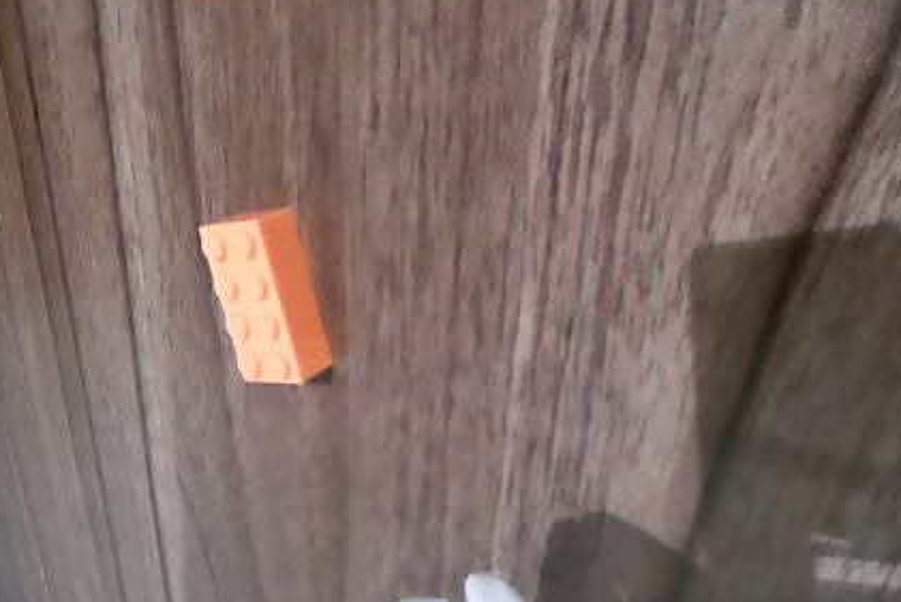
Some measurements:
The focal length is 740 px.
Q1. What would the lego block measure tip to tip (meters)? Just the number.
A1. 0.034

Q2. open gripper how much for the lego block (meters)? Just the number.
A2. 0.019

